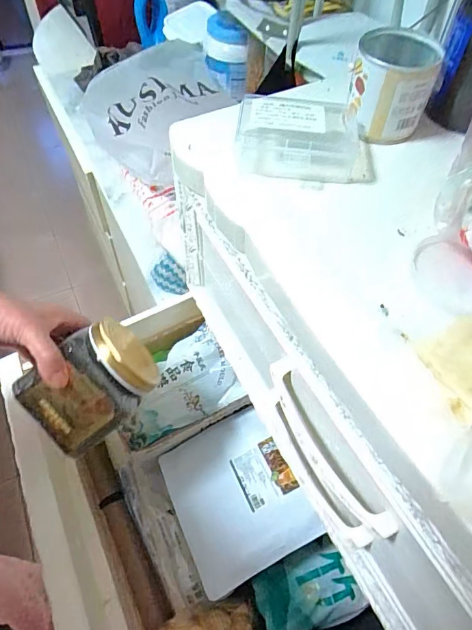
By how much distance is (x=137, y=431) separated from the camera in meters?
0.529

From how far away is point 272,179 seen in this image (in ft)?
1.142

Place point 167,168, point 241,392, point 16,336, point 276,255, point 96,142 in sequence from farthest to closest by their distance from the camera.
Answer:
1. point 96,142
2. point 167,168
3. point 241,392
4. point 16,336
5. point 276,255

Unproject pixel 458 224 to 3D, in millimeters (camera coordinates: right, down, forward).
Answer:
(153, -62, 293)

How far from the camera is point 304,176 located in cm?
34.6

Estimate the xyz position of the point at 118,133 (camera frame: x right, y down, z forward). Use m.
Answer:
(-0.232, -0.357, 0.837)

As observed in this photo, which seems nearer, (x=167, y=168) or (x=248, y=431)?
(x=248, y=431)

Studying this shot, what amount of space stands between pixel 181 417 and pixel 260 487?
0.127 meters

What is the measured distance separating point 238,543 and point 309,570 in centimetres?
10.0

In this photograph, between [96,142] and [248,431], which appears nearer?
[248,431]

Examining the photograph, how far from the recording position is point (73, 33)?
1308mm

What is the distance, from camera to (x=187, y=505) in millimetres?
495

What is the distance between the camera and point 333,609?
0.477 m

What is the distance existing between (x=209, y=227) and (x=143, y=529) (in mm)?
417

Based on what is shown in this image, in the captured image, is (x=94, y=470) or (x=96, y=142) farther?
(x=96, y=142)

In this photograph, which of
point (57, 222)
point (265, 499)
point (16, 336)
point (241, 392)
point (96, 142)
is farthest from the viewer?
point (57, 222)

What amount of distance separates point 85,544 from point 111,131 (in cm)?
72.3

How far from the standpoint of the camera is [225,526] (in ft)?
1.569

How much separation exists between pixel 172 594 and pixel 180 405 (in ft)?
0.781

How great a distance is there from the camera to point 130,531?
55.9 cm

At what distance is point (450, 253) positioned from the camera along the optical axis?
0.996 feet

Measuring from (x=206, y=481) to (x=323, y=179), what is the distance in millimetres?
365

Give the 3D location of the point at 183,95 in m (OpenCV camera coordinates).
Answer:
(-0.099, -0.415, 0.806)
